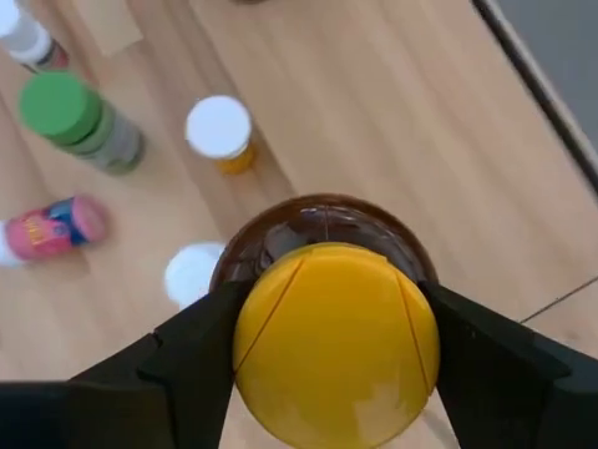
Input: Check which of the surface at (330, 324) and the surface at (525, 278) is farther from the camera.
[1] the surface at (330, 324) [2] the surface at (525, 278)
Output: [2]
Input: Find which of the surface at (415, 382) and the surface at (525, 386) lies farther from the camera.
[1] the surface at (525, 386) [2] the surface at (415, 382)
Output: [2]
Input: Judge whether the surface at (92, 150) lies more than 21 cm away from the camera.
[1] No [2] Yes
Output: [2]
